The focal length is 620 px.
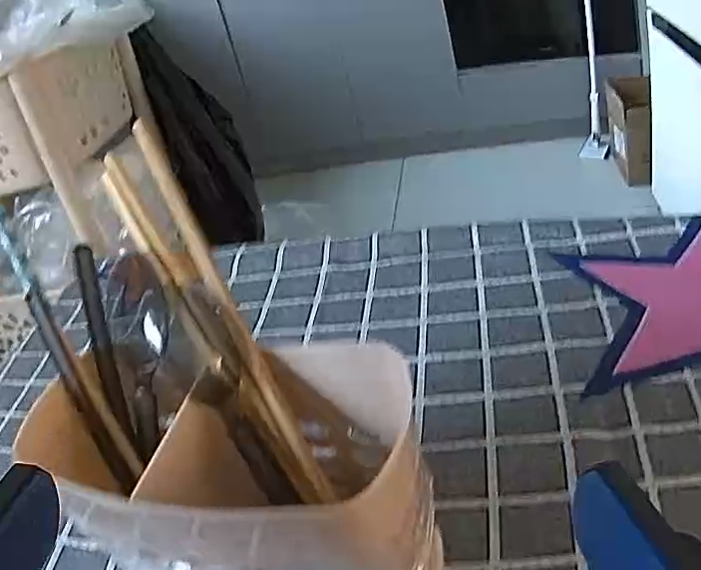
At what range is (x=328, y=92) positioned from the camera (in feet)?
6.313

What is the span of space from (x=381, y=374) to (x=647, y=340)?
232mm

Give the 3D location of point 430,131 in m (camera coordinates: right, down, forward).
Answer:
(0.264, -0.502, 1.959)

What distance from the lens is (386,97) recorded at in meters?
1.906

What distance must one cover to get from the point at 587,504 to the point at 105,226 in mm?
700

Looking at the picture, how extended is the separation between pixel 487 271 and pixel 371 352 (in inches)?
10.37

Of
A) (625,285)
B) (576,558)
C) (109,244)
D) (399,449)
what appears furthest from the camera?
(109,244)

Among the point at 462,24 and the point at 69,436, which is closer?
the point at 69,436

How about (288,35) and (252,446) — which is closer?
(252,446)

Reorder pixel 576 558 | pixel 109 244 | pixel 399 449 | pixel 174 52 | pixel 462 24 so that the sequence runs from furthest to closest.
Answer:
pixel 174 52 > pixel 462 24 > pixel 109 244 > pixel 576 558 > pixel 399 449

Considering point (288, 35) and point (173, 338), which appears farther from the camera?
point (288, 35)

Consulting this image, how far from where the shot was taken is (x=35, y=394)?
1.555ft

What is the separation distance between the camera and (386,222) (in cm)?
172.7

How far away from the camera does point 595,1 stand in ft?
5.237

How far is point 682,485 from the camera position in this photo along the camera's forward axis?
0.277 metres

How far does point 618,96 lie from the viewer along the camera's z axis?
152.4 centimetres

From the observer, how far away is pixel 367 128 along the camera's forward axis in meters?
1.985

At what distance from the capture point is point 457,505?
30.7cm

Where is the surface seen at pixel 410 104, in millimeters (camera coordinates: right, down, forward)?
(196, -579, 1913)

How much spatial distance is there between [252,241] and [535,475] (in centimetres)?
65.3

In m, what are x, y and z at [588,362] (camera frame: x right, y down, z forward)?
(0.151, 0.048, 0.367)

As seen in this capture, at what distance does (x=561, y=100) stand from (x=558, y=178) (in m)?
0.300

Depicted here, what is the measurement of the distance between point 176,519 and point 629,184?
1.689m
